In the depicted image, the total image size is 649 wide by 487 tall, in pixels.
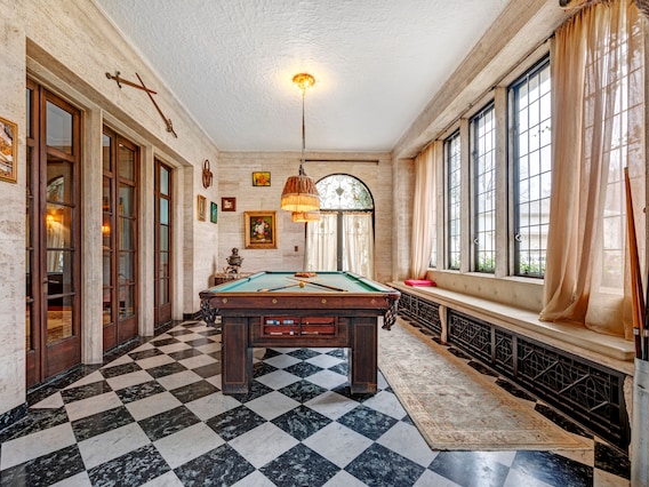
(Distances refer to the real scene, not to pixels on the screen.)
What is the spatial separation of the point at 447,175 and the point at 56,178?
18.0 ft

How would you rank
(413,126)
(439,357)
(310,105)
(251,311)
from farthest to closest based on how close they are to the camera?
(413,126)
(310,105)
(439,357)
(251,311)

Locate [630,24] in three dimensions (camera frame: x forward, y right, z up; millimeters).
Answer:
(2133, 2103, 1513)

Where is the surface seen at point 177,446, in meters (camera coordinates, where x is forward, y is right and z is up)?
(1.77, -0.92, -1.27)

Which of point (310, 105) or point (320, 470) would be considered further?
point (310, 105)

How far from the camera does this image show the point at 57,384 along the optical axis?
2.49 metres

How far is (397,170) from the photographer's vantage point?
6.42 metres

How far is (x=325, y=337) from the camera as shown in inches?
99.3

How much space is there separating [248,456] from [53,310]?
7.93ft

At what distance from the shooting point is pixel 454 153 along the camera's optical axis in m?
5.18

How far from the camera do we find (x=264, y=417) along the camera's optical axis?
2.11m

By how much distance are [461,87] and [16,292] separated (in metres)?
4.77

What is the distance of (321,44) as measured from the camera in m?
3.06

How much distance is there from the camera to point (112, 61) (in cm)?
283

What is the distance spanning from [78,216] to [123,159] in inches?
47.3

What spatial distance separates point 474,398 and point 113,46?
186 inches

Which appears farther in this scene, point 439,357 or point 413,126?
point 413,126

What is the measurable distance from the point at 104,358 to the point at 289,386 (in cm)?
221

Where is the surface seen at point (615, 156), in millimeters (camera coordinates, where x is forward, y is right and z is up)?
(2247, 2114, 639)

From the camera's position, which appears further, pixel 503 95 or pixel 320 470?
pixel 503 95

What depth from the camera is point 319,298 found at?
7.79 ft

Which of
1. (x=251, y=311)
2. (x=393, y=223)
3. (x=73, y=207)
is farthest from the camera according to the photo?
(x=393, y=223)

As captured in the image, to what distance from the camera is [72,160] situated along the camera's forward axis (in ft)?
9.28
